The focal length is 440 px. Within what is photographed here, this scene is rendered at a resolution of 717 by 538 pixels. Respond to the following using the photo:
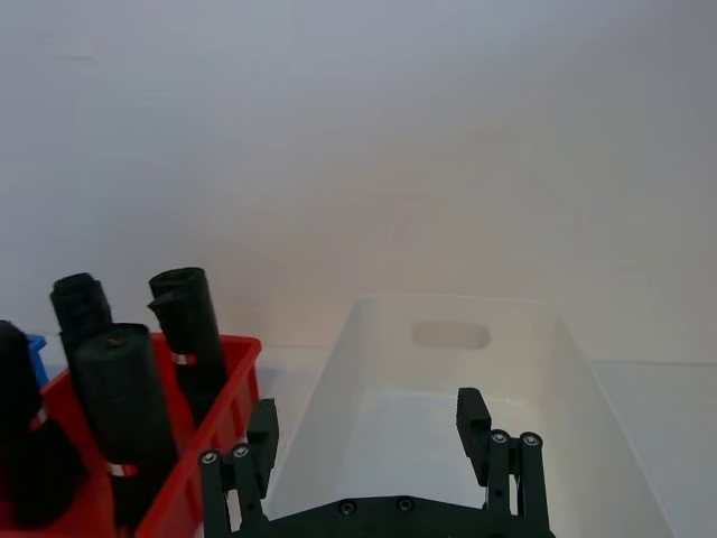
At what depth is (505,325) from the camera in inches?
16.68

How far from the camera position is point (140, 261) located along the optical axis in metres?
0.553

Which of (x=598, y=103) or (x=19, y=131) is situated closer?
(x=598, y=103)

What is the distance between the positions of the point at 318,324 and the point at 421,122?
0.268 metres

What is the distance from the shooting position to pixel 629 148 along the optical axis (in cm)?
42.2

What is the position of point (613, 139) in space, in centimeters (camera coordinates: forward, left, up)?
(42.1, -24.7, 12.5)

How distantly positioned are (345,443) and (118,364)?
0.205 m

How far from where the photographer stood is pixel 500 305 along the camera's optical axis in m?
0.421

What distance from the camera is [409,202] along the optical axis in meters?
0.475

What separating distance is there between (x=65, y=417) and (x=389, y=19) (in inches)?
18.80

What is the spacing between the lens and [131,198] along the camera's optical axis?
521 millimetres

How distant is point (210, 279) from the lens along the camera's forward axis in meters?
0.549

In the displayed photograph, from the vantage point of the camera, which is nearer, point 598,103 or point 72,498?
point 72,498

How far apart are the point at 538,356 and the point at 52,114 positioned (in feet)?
1.907

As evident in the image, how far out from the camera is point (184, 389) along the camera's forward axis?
0.401 metres

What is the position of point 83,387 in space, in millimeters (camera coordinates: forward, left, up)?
(279, 174, -75)

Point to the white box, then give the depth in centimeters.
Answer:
[370, 444], 40.7 centimeters

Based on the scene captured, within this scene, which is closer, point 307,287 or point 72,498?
point 72,498
